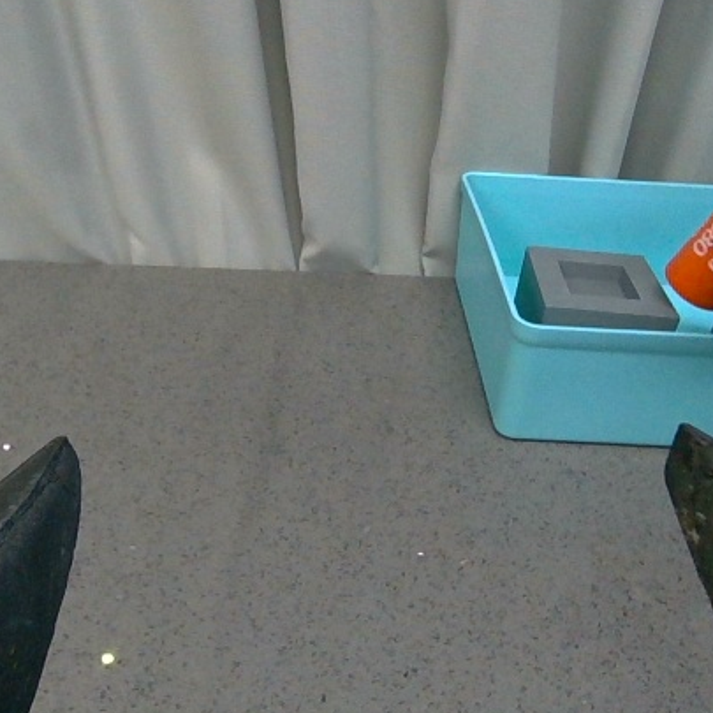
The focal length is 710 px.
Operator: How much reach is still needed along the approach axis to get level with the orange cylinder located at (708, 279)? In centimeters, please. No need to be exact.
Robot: 32 centimeters.
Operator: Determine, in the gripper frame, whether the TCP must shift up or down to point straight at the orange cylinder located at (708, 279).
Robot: Down.
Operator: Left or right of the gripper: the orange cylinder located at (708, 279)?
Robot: Right.
